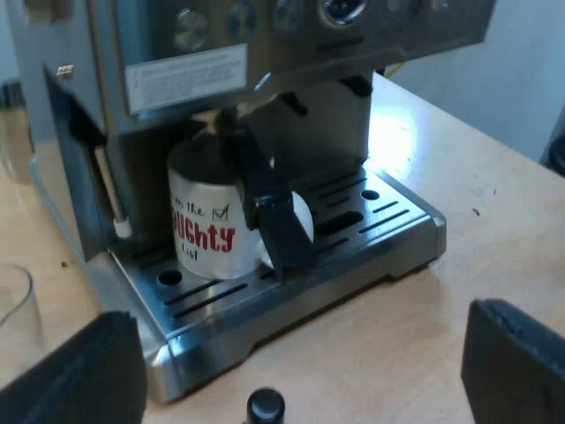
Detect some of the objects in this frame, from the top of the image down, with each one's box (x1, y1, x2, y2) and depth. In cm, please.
1. silver espresso machine: [7, 0, 495, 402]; 26.4 cm
2. white mug: [169, 141, 314, 279]; 40.4 cm
3. clear drinking glass: [0, 264, 44, 390]; 34.4 cm

